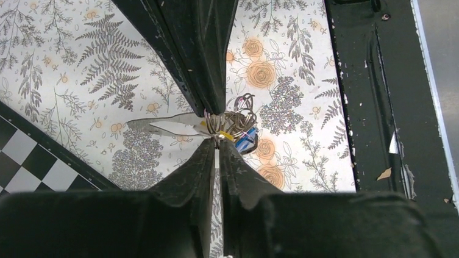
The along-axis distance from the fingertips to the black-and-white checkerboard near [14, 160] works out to 9.5 cm.
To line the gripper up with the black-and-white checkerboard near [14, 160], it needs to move 27.8 cm left.
